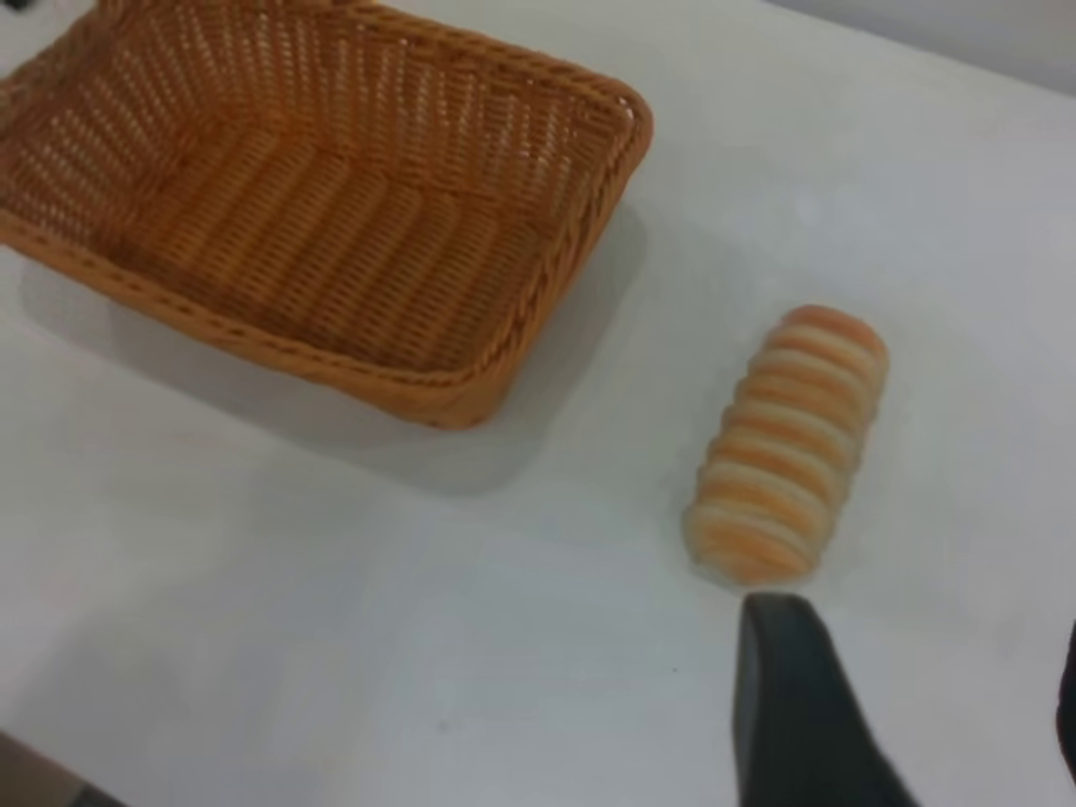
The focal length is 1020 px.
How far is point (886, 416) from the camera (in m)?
0.513
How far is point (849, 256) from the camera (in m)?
0.563
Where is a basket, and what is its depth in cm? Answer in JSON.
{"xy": [320, 194], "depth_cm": 58.4}
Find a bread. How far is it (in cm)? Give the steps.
Pixel: (789, 446)
Edge pixels: (730, 584), (845, 315)
Span in pixels = √((845 - 730)² + (584 - 315)²) = 293 px
True span ≈ 14.4 cm
Distance = focal length × true span / span in pixels = 1020 × 14.4 / 293 = 50.1 cm
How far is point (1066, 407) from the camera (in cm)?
51.3
